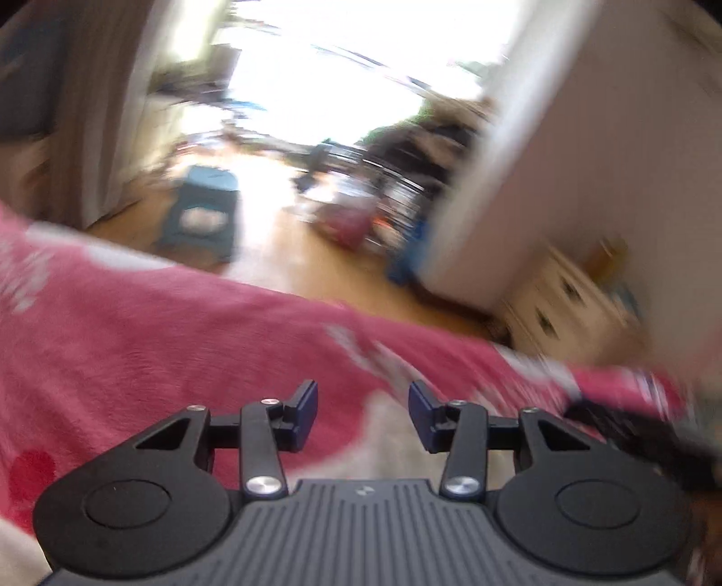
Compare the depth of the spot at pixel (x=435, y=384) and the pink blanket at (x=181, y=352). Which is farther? the spot at pixel (x=435, y=384)
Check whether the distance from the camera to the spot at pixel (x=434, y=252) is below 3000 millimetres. yep
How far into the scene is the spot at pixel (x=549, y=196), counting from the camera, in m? 1.270 metres
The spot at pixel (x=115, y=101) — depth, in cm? 72.3 centimetres
